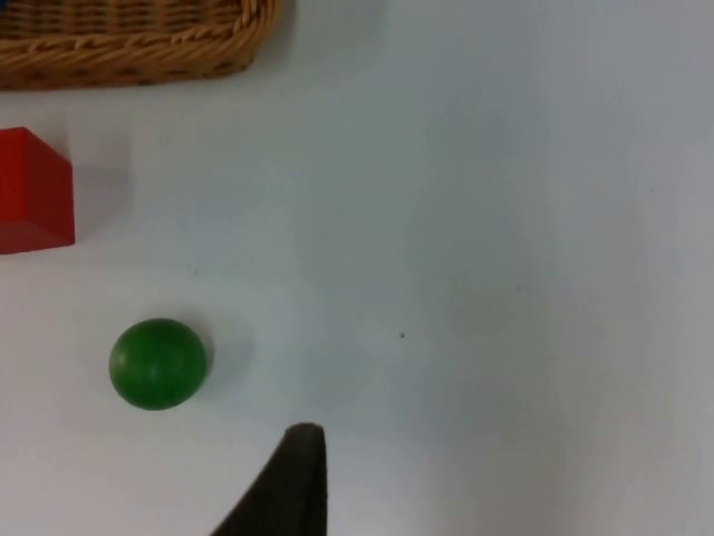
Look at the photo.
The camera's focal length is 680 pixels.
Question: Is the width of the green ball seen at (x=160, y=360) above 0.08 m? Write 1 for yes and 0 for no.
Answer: 0

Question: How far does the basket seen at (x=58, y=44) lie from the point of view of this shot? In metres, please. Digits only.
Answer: 0.323

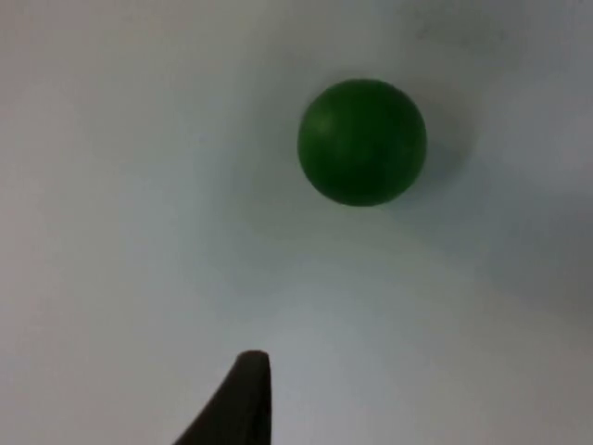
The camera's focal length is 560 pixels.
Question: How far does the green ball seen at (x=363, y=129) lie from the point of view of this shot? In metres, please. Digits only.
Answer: 0.187

